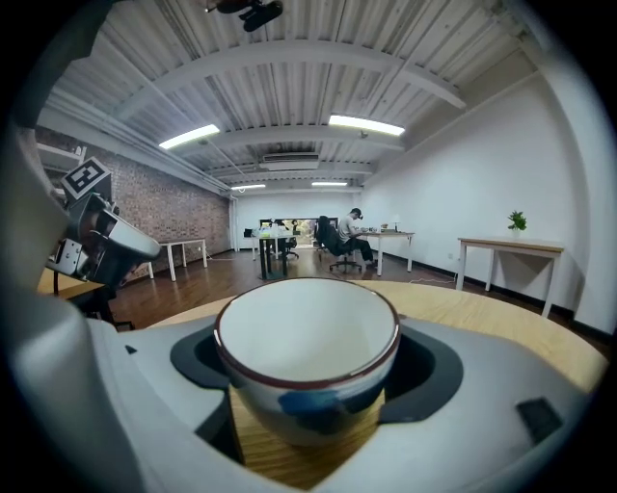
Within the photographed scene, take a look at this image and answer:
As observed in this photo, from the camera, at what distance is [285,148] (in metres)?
3.254

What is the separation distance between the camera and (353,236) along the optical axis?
2579 millimetres

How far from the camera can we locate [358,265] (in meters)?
2.707

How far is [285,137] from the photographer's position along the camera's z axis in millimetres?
2413

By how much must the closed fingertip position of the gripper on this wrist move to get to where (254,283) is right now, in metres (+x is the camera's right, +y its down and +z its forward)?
(-0.852, 0.533, 2.110)

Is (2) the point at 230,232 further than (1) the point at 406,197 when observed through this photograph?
Yes

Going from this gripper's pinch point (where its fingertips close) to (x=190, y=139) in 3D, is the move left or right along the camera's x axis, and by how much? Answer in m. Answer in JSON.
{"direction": "left", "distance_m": 1.778}

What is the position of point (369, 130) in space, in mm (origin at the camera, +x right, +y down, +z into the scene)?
(1277, -2418, 2434)

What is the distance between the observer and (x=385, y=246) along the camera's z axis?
3.924 metres

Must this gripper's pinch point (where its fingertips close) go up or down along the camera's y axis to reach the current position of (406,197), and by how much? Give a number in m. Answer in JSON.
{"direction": "up", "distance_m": 1.170}

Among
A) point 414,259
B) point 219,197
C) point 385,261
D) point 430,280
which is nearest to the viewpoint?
point 430,280

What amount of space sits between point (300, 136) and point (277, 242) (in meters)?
2.528

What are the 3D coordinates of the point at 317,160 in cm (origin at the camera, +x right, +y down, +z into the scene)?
(23.7, -214.8, 331.7)

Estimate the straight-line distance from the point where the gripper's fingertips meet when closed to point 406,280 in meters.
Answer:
2.471

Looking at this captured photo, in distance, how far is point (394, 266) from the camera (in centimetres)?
280.9

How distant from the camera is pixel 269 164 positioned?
3.347 m

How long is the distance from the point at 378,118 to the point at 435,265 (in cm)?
293.2

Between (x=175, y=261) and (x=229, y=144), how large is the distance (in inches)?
116.41

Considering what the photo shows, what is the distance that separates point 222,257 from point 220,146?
3243 millimetres

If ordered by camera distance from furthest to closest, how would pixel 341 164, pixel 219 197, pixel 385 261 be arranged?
pixel 219 197 → pixel 341 164 → pixel 385 261

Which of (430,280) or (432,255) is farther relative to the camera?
(432,255)

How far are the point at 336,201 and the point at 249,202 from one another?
3426 mm

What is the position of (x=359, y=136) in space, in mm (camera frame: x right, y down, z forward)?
(1034, -2247, 2469)

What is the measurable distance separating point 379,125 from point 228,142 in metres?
2.717

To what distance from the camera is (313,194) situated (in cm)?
542.9

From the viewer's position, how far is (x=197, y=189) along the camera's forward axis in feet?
11.842

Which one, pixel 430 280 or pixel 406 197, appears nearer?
pixel 430 280
